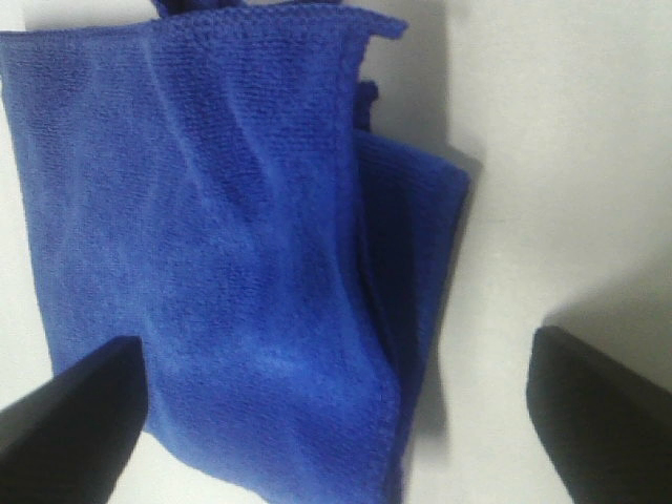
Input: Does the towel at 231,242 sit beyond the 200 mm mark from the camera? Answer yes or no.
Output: no
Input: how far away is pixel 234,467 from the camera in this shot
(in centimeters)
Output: 16.9 cm.
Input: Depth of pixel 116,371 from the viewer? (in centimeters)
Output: 10.3 cm, roughly.
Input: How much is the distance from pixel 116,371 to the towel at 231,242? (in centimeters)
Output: About 4.6 cm apart.
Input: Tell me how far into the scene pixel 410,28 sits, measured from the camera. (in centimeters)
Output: Pixel 410,28 sits about 11.3 cm away.
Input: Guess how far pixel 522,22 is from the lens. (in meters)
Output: About 0.101 m from the camera.
